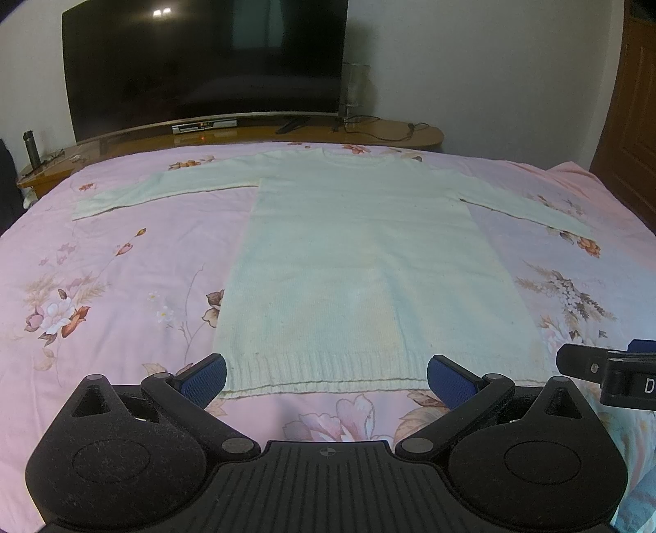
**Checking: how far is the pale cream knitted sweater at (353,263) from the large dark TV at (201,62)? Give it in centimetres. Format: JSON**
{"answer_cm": 100.9}

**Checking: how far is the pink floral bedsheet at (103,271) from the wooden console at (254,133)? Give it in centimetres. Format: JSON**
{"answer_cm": 85.7}

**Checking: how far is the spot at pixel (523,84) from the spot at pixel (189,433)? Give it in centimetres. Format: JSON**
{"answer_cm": 186.7}

